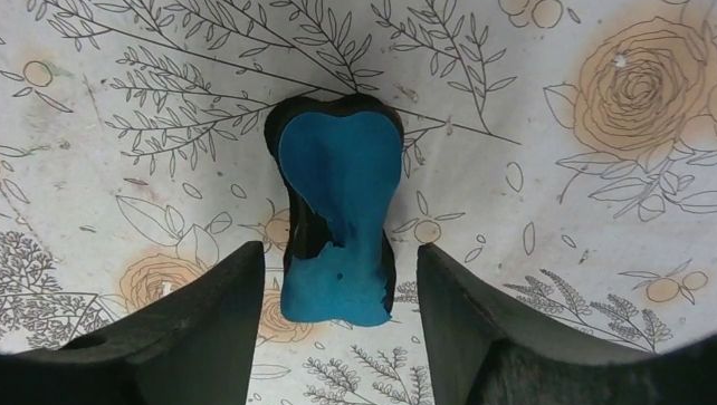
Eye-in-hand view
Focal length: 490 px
Question: Next: depth of the spot at (1,279) minus depth of the spot at (510,331).
A) 10 cm B) 18 cm
Answer: A)

Question: Can you tell how far the spot at (369,299) is from the camera?
A) 56 cm B) 29 cm C) 15 cm D) 106 cm
Answer: C)

Question: depth from camera for the spot at (662,46)
A) 27 cm B) 14 cm
Answer: B)

Question: What's the camera depth reading for the spot at (299,373)?
A) 20 cm B) 2 cm C) 9 cm D) 4 cm
Answer: A)

Question: Which of the spot at (155,8) and the spot at (51,341) is the camera farther from?
A) the spot at (51,341) B) the spot at (155,8)
Answer: A)

Question: Distance, the spot at (662,46) to the spot at (369,299)?
A) 25 cm B) 11 cm
Answer: B)

